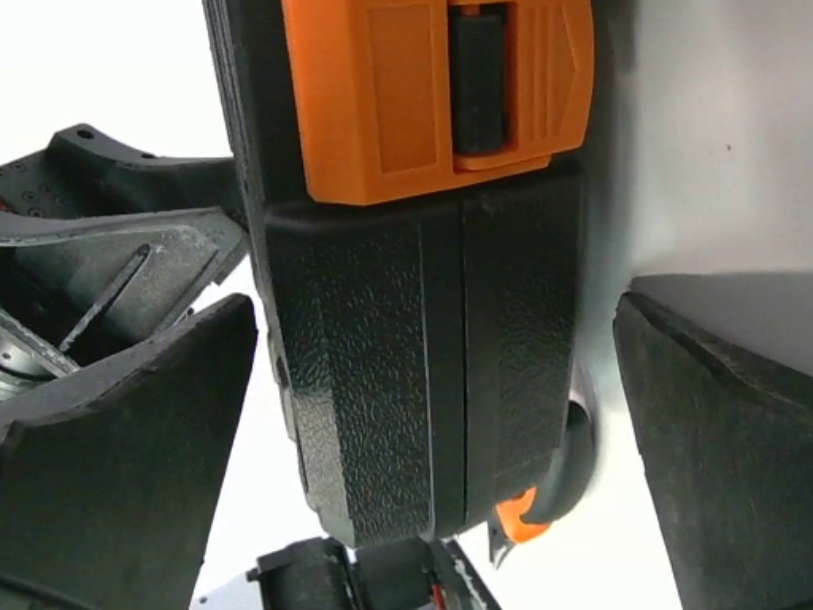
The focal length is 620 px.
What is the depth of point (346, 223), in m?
0.110
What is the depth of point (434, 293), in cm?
11.9
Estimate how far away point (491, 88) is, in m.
0.107
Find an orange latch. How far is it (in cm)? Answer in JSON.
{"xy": [367, 34], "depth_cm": 9.6}
